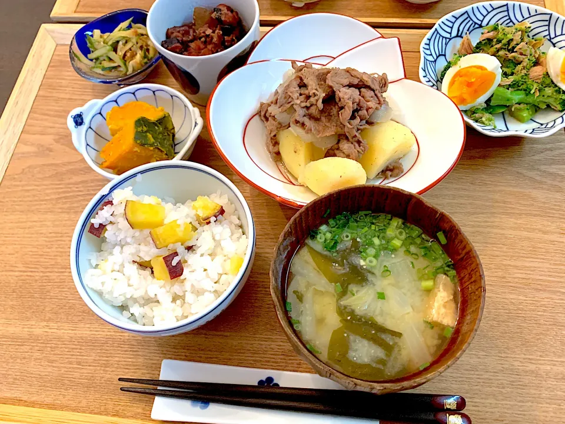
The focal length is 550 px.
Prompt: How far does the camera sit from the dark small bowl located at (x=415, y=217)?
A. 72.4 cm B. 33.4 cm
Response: B. 33.4 cm

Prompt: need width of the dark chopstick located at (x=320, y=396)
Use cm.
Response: 0.7 cm

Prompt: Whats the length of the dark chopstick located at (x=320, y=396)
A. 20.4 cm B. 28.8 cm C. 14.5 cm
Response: A. 20.4 cm

